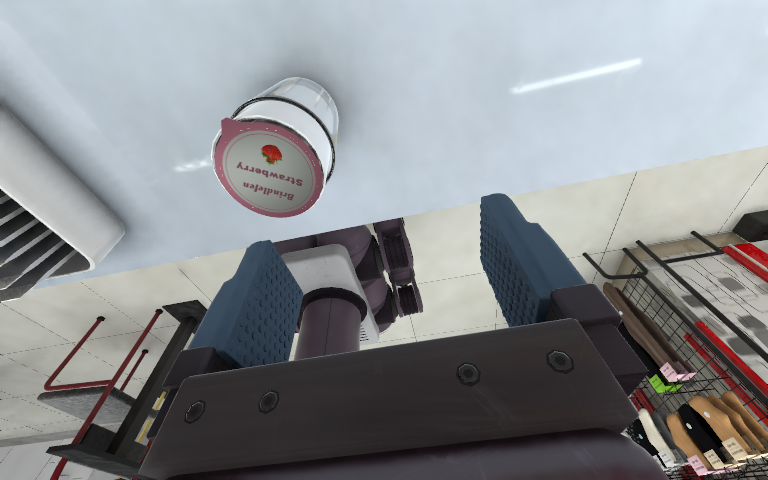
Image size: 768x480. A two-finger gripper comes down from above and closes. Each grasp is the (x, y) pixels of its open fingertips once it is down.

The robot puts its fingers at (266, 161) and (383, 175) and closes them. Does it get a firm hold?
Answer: No

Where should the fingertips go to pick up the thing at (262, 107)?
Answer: [[218, 113], [333, 184]]

